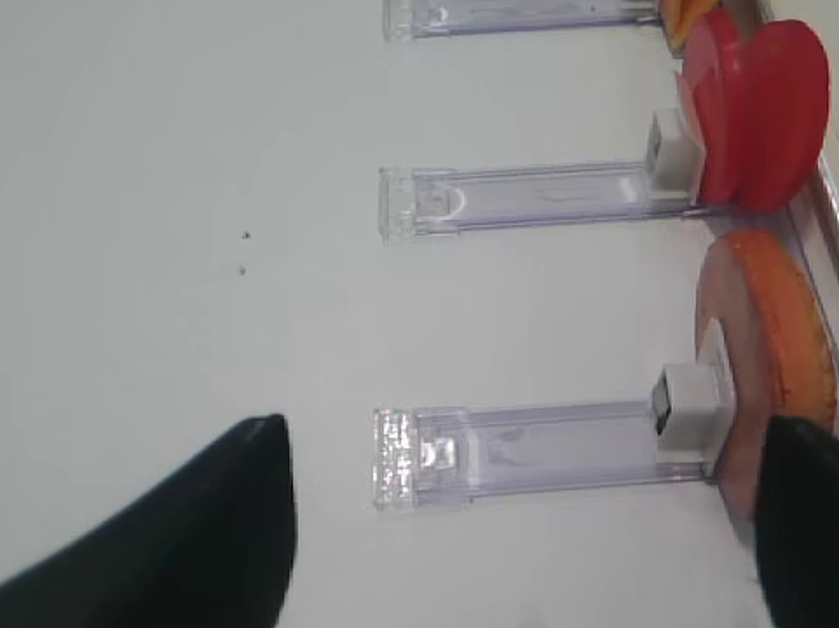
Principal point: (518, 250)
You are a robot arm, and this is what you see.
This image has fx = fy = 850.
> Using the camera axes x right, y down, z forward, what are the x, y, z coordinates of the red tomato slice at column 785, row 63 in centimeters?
10.9, -7.6, 35.0
